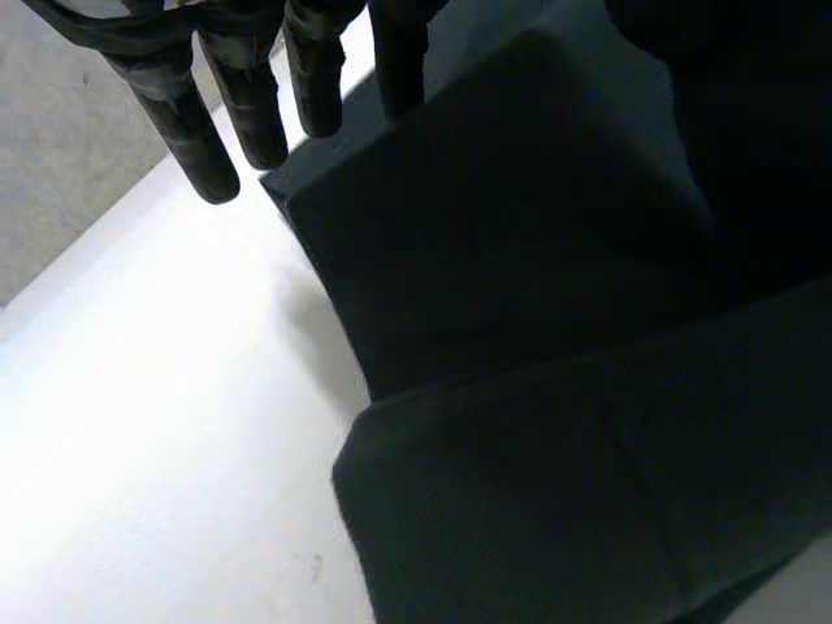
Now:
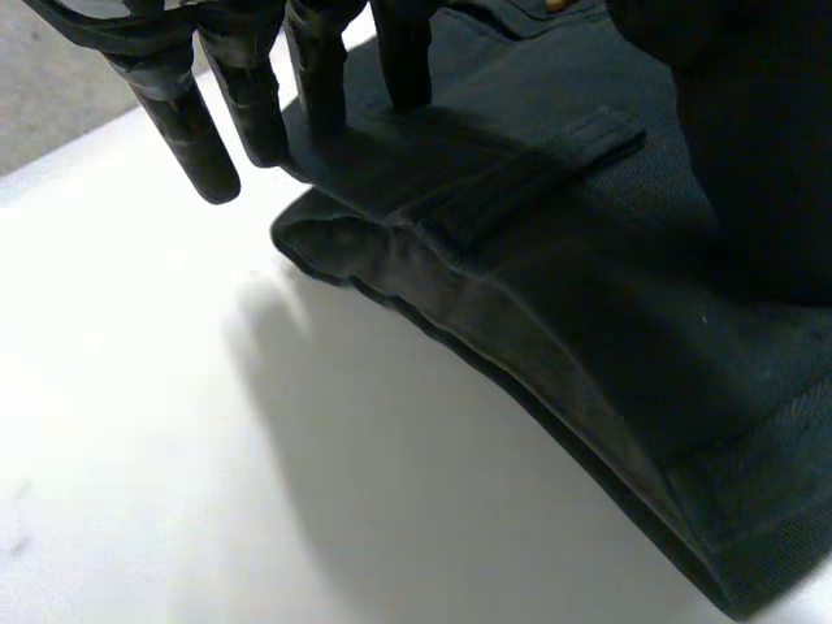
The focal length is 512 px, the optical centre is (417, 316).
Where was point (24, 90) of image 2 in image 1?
[86, 140]
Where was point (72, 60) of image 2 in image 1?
[124, 97]
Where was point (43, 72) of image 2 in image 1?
[100, 116]
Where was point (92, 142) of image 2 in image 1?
[163, 175]
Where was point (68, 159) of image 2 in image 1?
[145, 197]
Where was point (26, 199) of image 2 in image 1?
[120, 245]
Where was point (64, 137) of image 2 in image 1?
[131, 179]
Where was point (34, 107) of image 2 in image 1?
[98, 155]
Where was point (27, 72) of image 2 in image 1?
[86, 120]
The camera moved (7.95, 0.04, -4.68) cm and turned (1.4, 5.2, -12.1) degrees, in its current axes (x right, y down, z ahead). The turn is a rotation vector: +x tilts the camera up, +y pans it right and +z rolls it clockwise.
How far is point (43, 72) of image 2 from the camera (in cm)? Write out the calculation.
Match in image 1: (100, 116)
Lens distortion: small
Without the rotation = (100, 116) rotated by (-1.4, -5.2, 12.1) degrees = (88, 49)
Disparity in x = 88 - 43 = 45 px
Pixels from centre = 88 - 417 = -329 px
Depth = (focal length · move right - pixels from centre · move ahead) / disparity = (512 · 7.95 - (-329) · (-4.68)) / 45 = (4070.4 - 1539.72) / 45 = 2530.68 / 45 = 56.2 cm
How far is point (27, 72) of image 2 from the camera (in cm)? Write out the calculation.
Match in image 1: (86, 120)
Lens distortion: small
Without the rotation = (86, 120) rotated by (-1.4, -5.2, 12.1) degrees = (72, 49)
Disparity in x = 72 - 27 = 45 px
Pixels from centre = 72 - 417 = -345 px
Depth = (focal length · move right - pixels from centre · move ahead) / disparity = (512 · 7.95 - (-345) · (-4.68)) / 45 = (4070.4 - 1614.6) / 45 = 2455.8 / 45 = 54.6 cm
